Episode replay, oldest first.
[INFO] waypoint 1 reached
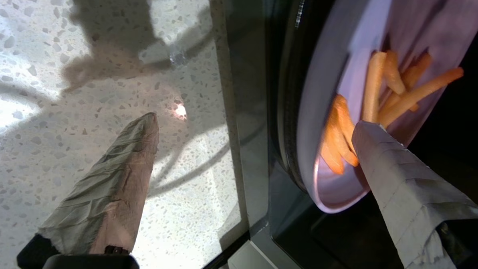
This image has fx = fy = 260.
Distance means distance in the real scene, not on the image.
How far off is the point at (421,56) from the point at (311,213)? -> approx. 15.5 cm
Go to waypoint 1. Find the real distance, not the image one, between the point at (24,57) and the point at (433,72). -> approx. 26.3 cm
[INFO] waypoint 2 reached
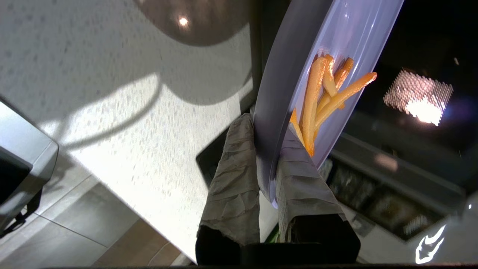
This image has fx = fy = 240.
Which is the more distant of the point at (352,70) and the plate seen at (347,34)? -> the point at (352,70)
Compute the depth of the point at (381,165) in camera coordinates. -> approx. 26.2 cm
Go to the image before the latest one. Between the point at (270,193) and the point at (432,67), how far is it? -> approx. 16.1 cm
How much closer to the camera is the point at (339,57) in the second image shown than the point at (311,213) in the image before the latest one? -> 5.0 cm
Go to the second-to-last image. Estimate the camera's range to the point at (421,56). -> approx. 19.7 cm
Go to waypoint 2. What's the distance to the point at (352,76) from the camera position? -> approx. 21.8 cm
